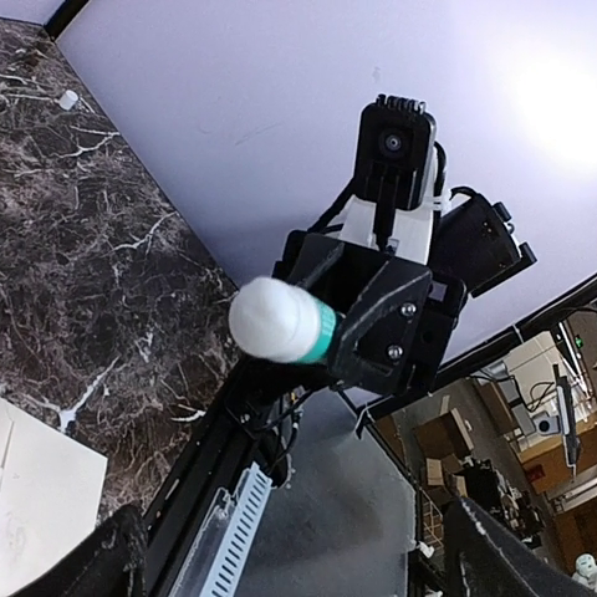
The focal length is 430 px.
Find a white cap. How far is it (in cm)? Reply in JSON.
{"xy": [274, 317], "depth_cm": 11.5}
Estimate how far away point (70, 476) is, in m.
0.300
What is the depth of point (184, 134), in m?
0.712
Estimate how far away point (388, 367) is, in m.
0.198
